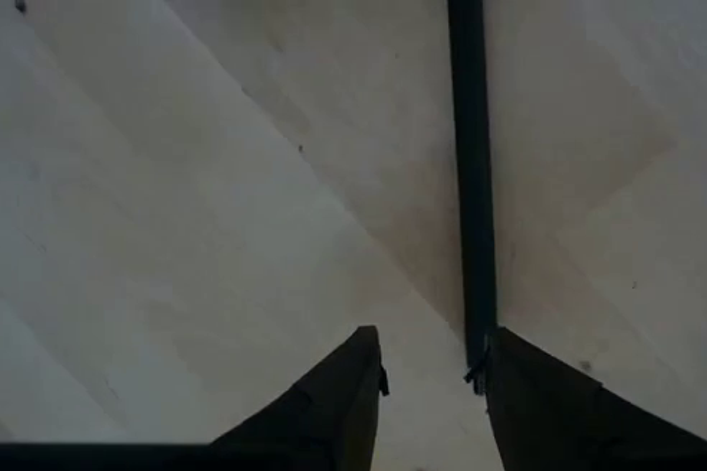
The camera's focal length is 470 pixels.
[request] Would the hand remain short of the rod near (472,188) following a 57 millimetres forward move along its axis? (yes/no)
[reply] No
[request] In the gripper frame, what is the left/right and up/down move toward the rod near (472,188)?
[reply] You'd go 15 millimetres to the right and 28 millimetres up.
